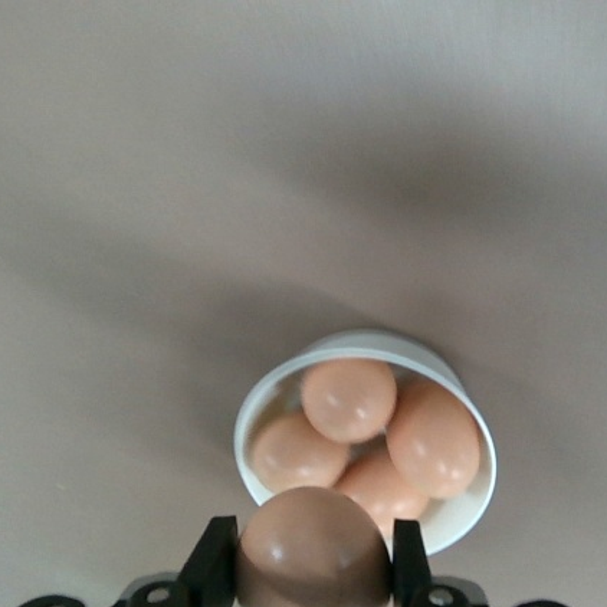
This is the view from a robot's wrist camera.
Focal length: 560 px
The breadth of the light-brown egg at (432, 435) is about 42mm.
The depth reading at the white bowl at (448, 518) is 268mm.
